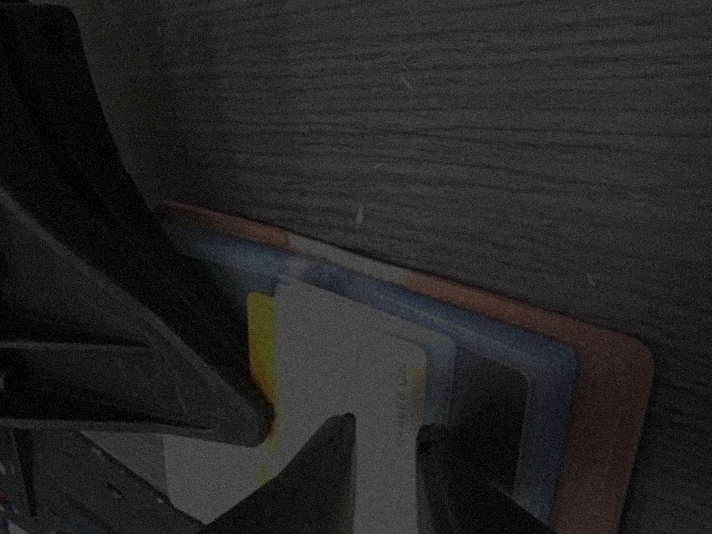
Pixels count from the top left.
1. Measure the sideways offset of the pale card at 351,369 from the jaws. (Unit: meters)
From here, 0.007 m left.
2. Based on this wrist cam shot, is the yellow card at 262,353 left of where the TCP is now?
Yes.
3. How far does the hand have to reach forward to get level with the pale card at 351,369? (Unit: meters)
0.019 m forward.
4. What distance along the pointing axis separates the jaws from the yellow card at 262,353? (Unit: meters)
Still 0.033 m.
